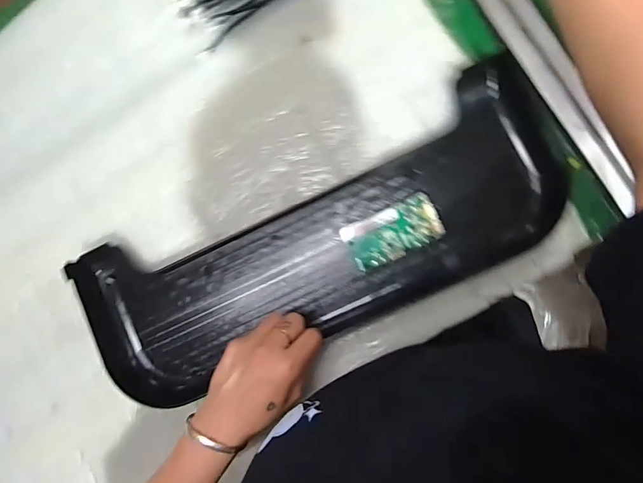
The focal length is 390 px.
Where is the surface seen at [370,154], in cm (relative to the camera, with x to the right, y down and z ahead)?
(5.2, -9.2, 41.7)

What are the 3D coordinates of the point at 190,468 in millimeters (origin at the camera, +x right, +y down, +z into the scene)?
(-111, 192, 331)

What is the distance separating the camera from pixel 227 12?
43.7 cm

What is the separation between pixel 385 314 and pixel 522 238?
154 millimetres

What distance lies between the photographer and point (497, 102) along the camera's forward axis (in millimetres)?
395

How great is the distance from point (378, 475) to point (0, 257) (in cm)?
48.8

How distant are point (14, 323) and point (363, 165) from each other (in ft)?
1.44

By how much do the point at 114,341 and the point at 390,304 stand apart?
29.2 cm

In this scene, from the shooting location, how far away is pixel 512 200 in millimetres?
386

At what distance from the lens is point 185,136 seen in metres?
0.44

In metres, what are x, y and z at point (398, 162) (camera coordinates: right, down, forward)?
(0.081, -0.083, 0.410)

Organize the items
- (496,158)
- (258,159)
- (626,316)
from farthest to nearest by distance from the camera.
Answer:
(258,159) → (496,158) → (626,316)

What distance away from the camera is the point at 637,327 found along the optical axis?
300mm

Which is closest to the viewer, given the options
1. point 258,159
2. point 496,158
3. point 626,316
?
point 626,316

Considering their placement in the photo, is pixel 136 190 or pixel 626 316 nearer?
pixel 626 316

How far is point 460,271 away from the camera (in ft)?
1.31

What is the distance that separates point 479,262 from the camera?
39.6cm

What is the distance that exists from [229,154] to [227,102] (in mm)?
60

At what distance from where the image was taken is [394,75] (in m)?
0.42

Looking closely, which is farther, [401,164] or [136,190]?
[136,190]

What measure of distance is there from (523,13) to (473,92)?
0.332 ft

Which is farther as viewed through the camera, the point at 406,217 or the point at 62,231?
the point at 62,231

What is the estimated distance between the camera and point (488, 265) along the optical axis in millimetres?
393
